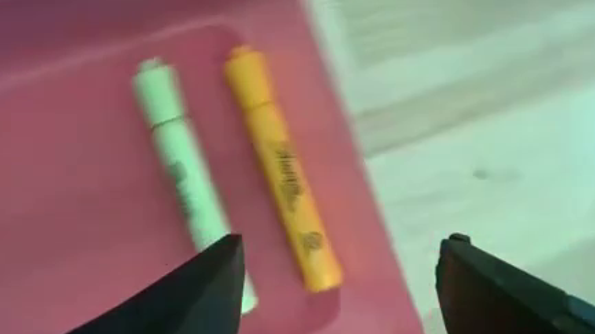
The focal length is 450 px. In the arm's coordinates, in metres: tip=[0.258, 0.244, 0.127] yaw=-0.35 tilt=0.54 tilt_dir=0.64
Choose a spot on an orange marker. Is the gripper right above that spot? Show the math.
Orange marker: pixel (282, 186)
Spot straight below the gripper: (243, 245)
Error right in the image ≈ 0.014 m
Error up in the image ≈ 0.029 m
Image right, in the arm's axes = (cos(yaw), sin(yaw)) = (cos(-0.35), sin(-0.35)) = (0.939, -0.343)
Image up, in the arm's axes = (-sin(yaw), cos(yaw)) = (0.343, 0.939)
Move = error right × image right + error up × image up = 0.014 × (0.939, -0.343) + 0.029 × (0.343, 0.939) = (0.023, 0.022) m
Goal = tip + move = (0.258, 0.244) + (0.023, 0.022) = (0.281, 0.266) m
Distance to move = √(0.023² + 0.022²) = 0.032 m
Lined up (within 0.02 m)? 0.032 ≥ 0.02, so no
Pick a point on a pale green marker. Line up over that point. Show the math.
Pale green marker: pixel (187, 182)
Spot straight below the gripper: (243, 245)
Error right in the image ≈ -0.029 m
Error up in the image ≈ 0.030 m
Image right, in the arm's axes = (cos(yaw), sin(yaw)) = (cos(-0.35), sin(-0.35)) = (0.939, -0.343)
Image up, in the arm's axes = (-sin(yaw), cos(yaw)) = (0.343, 0.939)
Move = error right × image right + error up × image up = -0.029 × (0.939, -0.343) + 0.030 × (0.343, 0.939) = (-0.017, 0.038) m
Goal = tip + move = (0.258, 0.244) + (-0.017, 0.038) = (0.241, 0.282) m
Distance to move = √((-0.017)² + 0.038²) = 0.042 m
Lined up before moving (within 0.02 m)? 0.042 ≥ 0.02, so no
